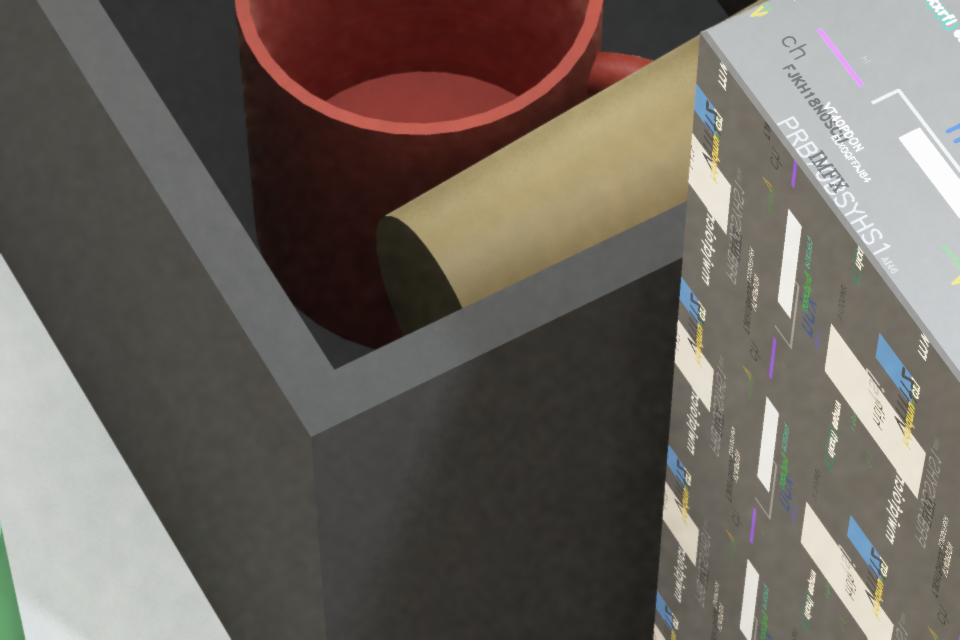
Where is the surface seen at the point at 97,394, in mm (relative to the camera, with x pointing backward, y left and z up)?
(-926, 89, -17)

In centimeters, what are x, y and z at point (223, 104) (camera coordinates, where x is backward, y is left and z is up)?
(-98.3, 6.3, 5.3)

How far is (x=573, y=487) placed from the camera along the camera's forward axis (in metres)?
0.813

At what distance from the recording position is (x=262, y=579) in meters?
0.842

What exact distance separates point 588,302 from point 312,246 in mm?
176

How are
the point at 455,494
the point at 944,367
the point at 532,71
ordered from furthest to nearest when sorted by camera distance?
the point at 532,71 > the point at 455,494 > the point at 944,367

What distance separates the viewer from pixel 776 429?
70.7 centimetres

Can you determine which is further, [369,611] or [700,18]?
[700,18]

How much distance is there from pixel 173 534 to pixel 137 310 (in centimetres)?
9.3

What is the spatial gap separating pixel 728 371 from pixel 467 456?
0.261 feet

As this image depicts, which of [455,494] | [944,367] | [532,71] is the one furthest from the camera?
[532,71]

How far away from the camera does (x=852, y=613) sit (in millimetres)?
713

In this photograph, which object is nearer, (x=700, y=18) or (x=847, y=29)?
(x=847, y=29)

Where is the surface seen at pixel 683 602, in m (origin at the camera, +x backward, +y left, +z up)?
(-0.806, -0.041, -0.057)

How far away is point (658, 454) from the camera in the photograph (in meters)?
0.822

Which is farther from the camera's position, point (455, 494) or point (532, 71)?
point (532, 71)

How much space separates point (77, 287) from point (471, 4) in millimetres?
130

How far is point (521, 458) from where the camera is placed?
2.594ft

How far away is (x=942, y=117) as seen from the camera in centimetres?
64.4

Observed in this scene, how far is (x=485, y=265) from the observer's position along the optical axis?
818 mm

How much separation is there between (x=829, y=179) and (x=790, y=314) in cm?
4.3

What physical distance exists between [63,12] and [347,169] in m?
0.110

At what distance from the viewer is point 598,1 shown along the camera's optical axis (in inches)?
34.83
